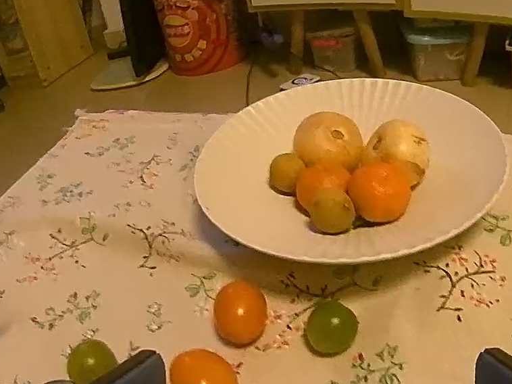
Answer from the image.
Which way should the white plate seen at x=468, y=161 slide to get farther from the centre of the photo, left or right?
right
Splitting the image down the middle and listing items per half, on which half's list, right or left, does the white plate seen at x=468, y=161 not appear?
left
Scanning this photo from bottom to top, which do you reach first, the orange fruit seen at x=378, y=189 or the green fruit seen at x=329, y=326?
the green fruit
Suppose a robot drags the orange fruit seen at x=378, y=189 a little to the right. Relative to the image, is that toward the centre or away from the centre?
away from the centre
